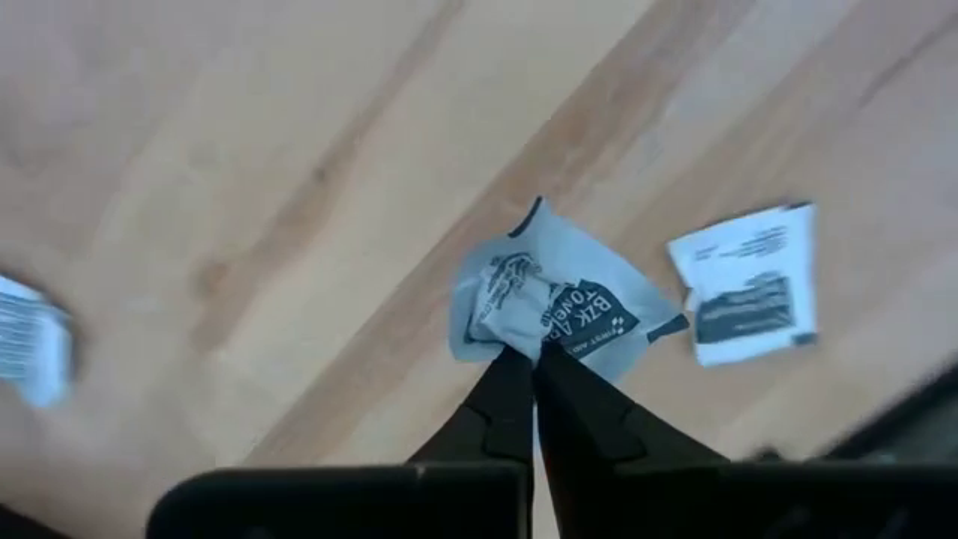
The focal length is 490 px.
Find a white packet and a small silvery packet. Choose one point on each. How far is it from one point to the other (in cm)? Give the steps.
White packet: pixel (35, 334), depth ≈ 17.4 cm
Small silvery packet: pixel (743, 261), depth ≈ 16.3 cm
Difference in the image plane ≈ 25.2 cm
Depth difference = 17.4 - 16.3 = 1.1 cm
Total distance = sqrt(difference in the image plane^2 + depth difference^2) = sqrt(25.2^2 + 1.1^2) = 25.2 cm
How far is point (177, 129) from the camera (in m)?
0.151
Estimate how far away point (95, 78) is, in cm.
14.6
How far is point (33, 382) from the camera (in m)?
0.181
